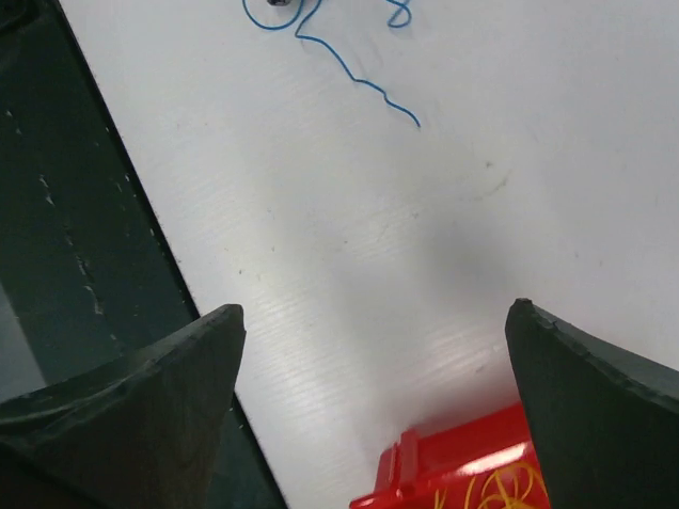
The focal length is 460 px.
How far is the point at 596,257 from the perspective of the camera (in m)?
0.296

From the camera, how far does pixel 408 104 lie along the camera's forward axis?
1.038ft

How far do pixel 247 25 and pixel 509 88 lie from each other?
191mm

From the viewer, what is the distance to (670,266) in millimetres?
287

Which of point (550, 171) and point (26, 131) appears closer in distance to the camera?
point (550, 171)

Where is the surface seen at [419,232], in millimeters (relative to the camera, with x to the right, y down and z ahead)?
(56, -16, 317)

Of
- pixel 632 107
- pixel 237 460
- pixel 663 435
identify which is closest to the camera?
pixel 663 435

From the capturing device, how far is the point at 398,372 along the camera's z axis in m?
0.321

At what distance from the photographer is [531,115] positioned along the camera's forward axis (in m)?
0.302

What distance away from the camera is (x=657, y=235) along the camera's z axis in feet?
0.946

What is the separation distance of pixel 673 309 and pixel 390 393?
199 mm

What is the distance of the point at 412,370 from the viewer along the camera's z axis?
319 millimetres

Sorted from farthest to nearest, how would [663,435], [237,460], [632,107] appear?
[237,460] > [632,107] > [663,435]

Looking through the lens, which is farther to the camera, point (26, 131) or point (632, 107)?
point (26, 131)

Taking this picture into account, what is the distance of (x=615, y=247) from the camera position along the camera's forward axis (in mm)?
293

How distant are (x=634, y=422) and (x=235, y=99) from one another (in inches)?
12.81

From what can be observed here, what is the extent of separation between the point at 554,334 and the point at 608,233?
0.753 ft

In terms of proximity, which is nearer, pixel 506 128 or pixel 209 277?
pixel 506 128

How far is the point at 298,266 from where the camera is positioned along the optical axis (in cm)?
33.2

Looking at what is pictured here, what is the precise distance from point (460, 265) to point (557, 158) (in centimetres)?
9.7

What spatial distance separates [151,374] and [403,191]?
249 mm

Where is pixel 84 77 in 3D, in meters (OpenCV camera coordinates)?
(-0.190, -0.133, 0.362)

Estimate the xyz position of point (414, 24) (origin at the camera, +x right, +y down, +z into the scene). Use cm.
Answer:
(5.2, -15.9, 31.5)
